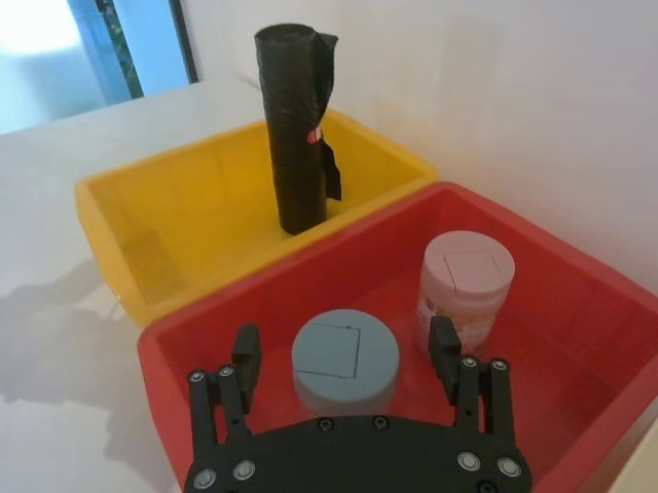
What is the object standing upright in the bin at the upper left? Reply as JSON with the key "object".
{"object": "roll of black plastic bags"}

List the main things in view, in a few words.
Two bins, two lidded containers, black roll, gripper

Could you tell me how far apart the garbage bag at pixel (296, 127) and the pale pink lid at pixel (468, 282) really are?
16 centimeters

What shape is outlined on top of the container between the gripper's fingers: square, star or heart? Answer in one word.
Square

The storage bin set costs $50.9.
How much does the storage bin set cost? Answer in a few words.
$50.9

